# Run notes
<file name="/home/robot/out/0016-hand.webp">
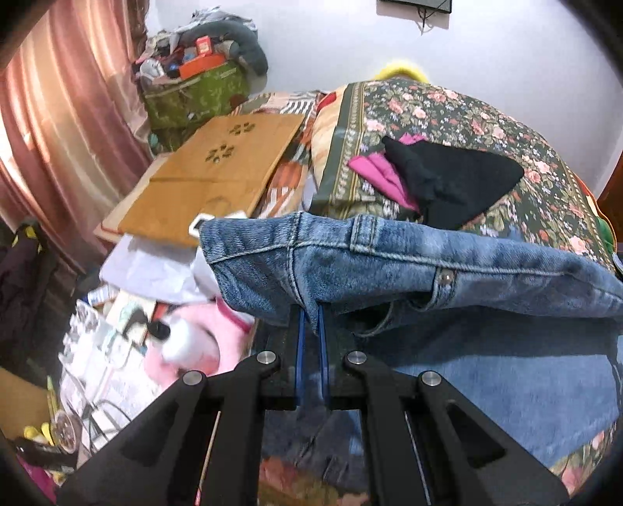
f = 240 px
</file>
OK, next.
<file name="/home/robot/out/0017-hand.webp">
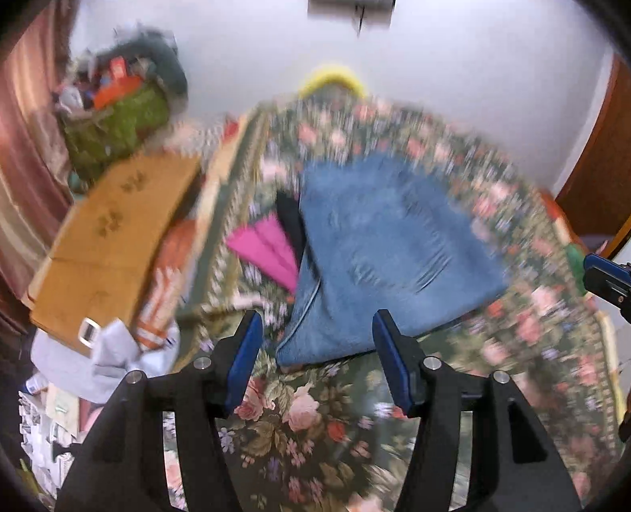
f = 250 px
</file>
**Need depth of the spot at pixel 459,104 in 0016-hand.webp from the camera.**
0.535 m

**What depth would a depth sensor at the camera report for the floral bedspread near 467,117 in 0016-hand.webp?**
0.515 m

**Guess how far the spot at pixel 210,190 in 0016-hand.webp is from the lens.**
0.438 m

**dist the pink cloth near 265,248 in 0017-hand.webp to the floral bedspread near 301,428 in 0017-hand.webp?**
0.233 m

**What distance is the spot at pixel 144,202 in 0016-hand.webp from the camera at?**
0.441 m

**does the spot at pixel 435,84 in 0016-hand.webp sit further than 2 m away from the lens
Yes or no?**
No

